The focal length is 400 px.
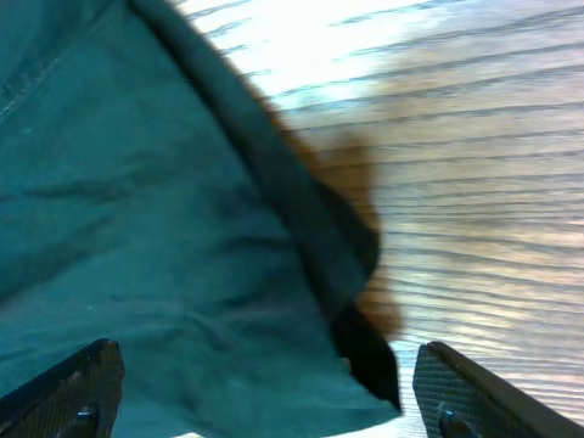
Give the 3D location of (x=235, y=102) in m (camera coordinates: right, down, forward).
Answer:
(-0.025, -0.050, 0.169)

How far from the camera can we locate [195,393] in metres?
0.233

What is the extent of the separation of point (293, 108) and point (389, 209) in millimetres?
60

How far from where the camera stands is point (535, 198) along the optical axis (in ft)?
0.534

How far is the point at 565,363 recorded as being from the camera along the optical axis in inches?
7.52

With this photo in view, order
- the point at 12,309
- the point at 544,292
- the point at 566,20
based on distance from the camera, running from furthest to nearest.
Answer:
the point at 12,309 > the point at 544,292 > the point at 566,20

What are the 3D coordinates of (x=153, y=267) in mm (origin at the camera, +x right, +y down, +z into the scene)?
(-73, 25, 205)

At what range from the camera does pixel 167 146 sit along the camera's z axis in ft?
0.600

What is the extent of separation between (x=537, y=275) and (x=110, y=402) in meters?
0.172

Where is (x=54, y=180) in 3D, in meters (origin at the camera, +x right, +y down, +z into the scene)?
(-0.125, -0.020, 0.199)

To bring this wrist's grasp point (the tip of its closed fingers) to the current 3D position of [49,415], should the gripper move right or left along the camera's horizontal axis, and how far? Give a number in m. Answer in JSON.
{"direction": "left", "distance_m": 0.034}

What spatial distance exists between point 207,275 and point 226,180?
0.052 m

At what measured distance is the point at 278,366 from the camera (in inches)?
8.20

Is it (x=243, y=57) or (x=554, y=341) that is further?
(x=554, y=341)

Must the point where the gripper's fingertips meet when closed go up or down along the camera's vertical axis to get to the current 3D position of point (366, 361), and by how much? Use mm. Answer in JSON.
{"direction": "down", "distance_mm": 40}

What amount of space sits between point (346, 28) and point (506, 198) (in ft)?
0.306

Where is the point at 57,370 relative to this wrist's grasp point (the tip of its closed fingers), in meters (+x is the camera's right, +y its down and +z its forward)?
(-0.038, -0.006, -0.024)

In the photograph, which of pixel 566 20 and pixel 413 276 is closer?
pixel 566 20

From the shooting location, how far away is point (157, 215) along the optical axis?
196 mm

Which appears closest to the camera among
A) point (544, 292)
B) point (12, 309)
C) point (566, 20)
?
point (566, 20)

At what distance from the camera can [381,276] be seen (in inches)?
7.50

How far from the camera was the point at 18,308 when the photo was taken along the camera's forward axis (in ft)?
0.762

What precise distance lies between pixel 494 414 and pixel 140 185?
0.569 ft

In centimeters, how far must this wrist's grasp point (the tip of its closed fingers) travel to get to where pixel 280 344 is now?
11.3

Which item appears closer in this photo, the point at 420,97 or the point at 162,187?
the point at 420,97

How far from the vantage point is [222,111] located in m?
0.172

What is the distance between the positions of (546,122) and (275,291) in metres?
0.134
